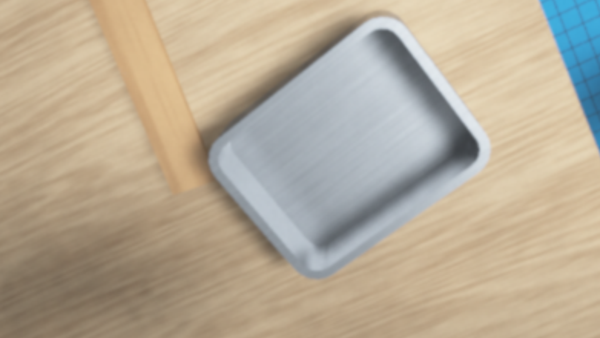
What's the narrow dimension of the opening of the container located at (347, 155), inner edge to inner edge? Around 6.6 centimeters
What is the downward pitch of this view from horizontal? Around 72°
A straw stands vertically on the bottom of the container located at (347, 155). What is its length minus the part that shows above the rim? Around 2.7 centimeters
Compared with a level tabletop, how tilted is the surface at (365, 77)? Around 0°
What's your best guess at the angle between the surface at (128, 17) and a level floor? Around 0°
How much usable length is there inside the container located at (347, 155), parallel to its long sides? Around 8.8 centimeters
